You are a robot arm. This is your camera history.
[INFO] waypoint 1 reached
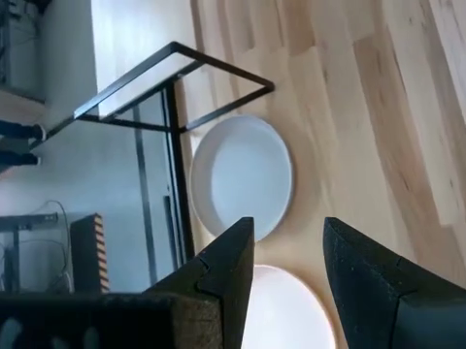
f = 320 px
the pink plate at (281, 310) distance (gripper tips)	34.8 cm.
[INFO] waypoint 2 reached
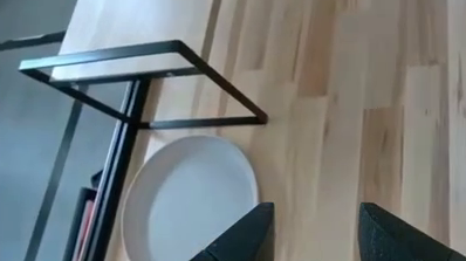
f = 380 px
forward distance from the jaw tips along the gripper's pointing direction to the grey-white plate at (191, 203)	32.0 cm.
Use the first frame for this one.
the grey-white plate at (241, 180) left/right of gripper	Left.
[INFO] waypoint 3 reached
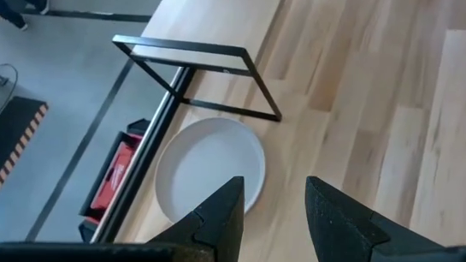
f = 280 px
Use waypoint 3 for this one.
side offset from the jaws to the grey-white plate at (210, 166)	8.0 cm left.
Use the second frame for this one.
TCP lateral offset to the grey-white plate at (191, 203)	12.8 cm left.
